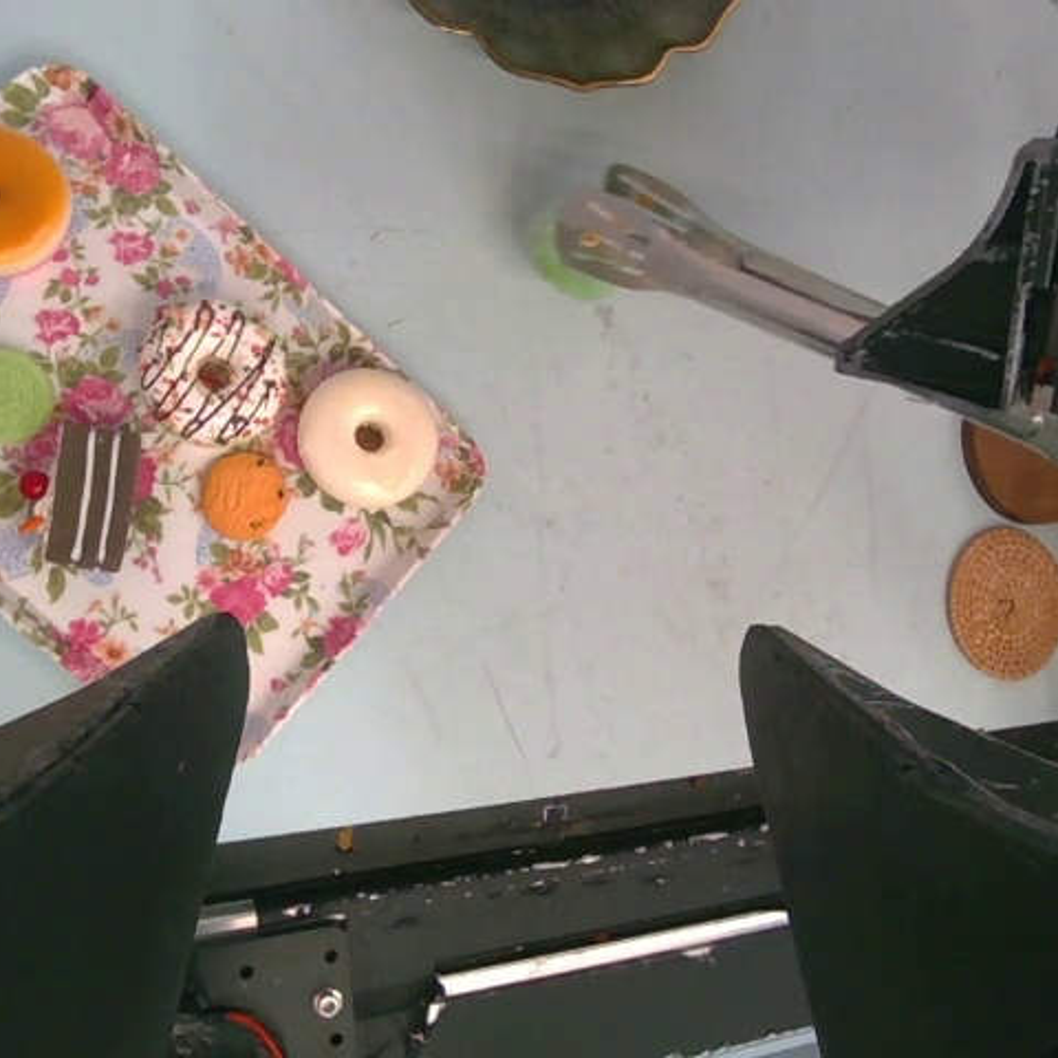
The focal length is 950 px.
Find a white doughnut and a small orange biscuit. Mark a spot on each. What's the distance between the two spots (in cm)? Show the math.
White doughnut: pixel (366, 419), depth ≈ 46.8 cm
Small orange biscuit: pixel (243, 483), depth ≈ 46.4 cm
Gap in the image plane ≈ 6.8 cm
Depth gap = 46.8 − 46.4 = 0.4 cm
Total distance = √(gap in the image plane² + depth gap²) = √(6.8² + 0.4²) = 6.8 cm
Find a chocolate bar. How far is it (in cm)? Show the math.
Pixel: (93, 483)
Edges: (84, 568), (102, 428)
Apparent size = √((102 − 84)² + (568 − 428)²) = 141 px
True size ≈ 6.3 cm
Depth = focal length × true size / apparent size = 950 × 6.3 / 141 = 42.4 cm
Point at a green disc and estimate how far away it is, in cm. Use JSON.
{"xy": [3, 397], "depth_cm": 43.2}
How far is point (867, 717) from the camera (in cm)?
10.0
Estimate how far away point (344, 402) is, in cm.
46.2
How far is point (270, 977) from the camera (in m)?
0.456
